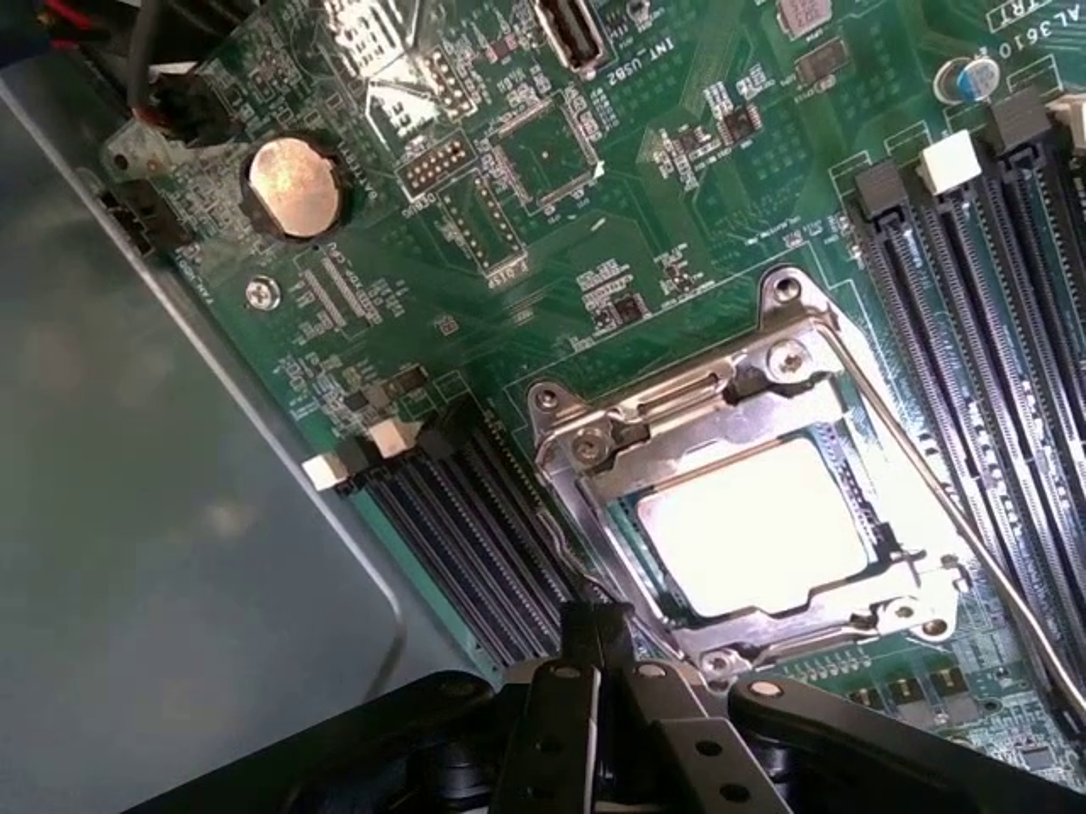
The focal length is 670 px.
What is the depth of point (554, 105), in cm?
12.7
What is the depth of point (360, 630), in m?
0.166
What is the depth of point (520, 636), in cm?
18.5
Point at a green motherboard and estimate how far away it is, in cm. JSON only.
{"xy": [511, 255], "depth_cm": 14.1}
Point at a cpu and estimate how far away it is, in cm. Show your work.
Pixel: (764, 531)
Edges: (668, 572), (845, 503)
Apparent span = sqrt((845 - 668)^2 + (572 - 503)^2) = 190 px
Actual span ≈ 4.3 cm
Depth = focal length * actual span / apparent span = 670 * 4.3 / 190 = 15.2 cm
